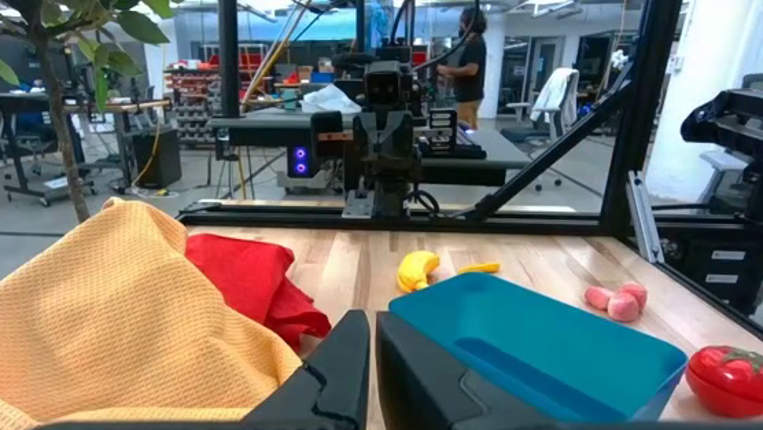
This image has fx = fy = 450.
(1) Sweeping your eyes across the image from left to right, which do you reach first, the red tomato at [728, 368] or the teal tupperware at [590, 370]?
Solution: the teal tupperware
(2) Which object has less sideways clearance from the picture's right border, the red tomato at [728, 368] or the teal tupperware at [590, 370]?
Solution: the red tomato
